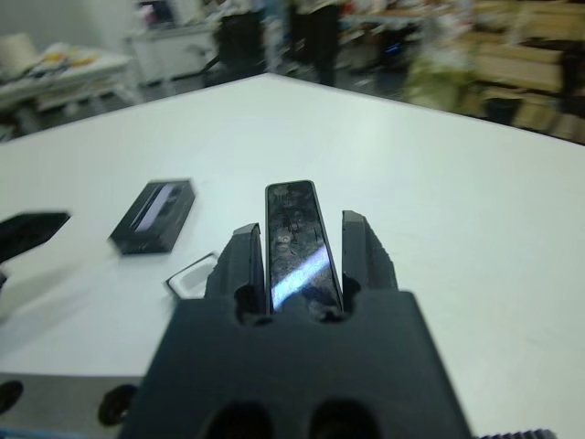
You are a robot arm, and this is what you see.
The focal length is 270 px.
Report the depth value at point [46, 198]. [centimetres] 37.5 cm
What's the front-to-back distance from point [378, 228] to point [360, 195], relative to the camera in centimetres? 4.8 cm
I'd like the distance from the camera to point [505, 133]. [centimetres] 45.1 cm
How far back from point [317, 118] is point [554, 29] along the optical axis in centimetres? 118.5 cm
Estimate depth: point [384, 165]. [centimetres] 39.4 cm
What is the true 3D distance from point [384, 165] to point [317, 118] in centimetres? 22.6 cm
